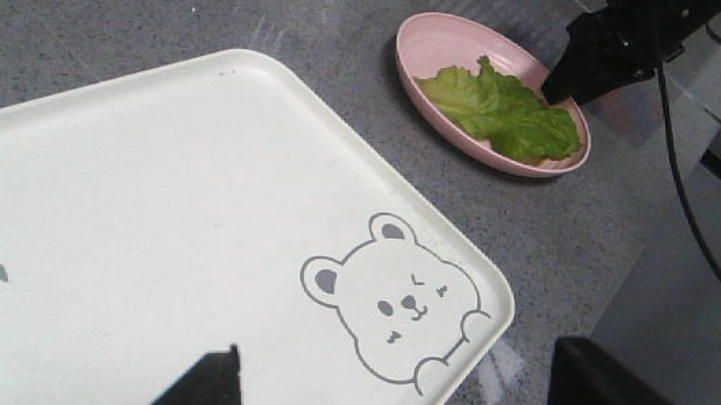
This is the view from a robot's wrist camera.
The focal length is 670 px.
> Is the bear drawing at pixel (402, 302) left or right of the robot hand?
right
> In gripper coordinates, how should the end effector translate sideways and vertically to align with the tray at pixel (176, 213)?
left: 114 mm, down: 62 mm
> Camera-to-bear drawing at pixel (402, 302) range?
407 mm
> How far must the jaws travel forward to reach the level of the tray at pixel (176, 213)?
251 mm
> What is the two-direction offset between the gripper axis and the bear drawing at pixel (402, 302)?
right: 12 mm, down: 124 mm
